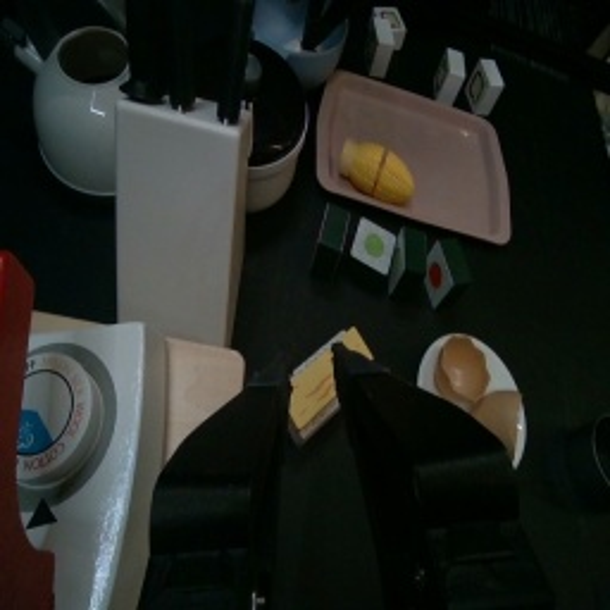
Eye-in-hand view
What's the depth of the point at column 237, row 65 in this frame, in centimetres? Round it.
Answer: It's roughly 19 centimetres from the lens.
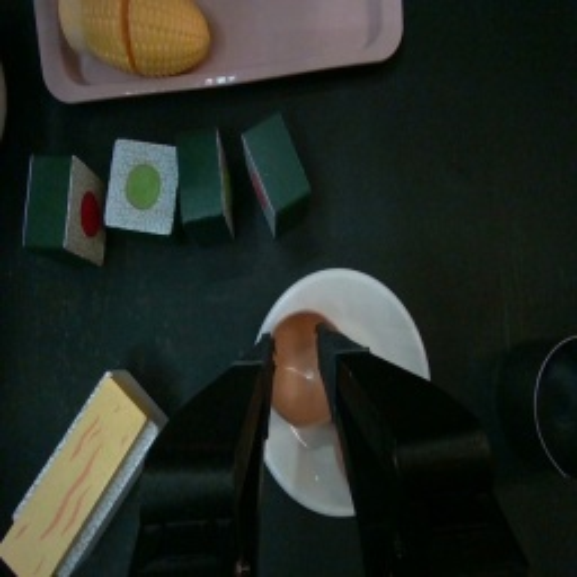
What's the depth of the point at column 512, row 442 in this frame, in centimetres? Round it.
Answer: It's roughly 20 centimetres from the lens.
